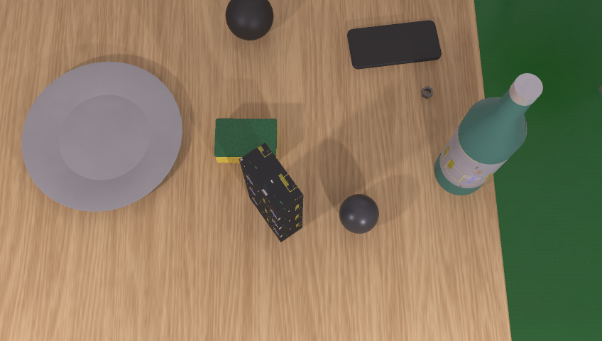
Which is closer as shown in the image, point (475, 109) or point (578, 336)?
point (475, 109)

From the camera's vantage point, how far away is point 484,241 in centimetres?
93.0

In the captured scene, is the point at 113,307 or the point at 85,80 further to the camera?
the point at 85,80

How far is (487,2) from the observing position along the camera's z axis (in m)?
1.872

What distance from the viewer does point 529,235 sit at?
5.470ft

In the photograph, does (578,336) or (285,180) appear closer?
(285,180)

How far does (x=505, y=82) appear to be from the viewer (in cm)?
179.6

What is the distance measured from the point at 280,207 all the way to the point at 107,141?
353mm

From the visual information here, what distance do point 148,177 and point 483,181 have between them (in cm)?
48.1

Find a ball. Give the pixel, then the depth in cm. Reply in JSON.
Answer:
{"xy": [249, 18], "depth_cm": 96.1}

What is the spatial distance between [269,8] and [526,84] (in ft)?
1.455

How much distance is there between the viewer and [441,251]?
3.037ft

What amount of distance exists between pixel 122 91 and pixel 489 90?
1136 millimetres

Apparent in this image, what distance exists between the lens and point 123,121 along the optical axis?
97.8 cm

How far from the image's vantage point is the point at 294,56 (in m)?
1.017

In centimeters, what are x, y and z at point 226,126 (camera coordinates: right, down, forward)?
(-10.9, -6.4, 94.4)

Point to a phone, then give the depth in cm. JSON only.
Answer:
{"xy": [393, 44], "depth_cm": 101.5}

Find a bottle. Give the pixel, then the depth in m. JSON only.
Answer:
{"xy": [486, 137], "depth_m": 0.759}

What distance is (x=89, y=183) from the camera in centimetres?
94.6

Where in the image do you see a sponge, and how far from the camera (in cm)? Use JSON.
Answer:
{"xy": [243, 137], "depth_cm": 93.9}

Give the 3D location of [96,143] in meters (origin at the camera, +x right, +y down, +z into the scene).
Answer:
(-0.308, -0.040, 0.967)
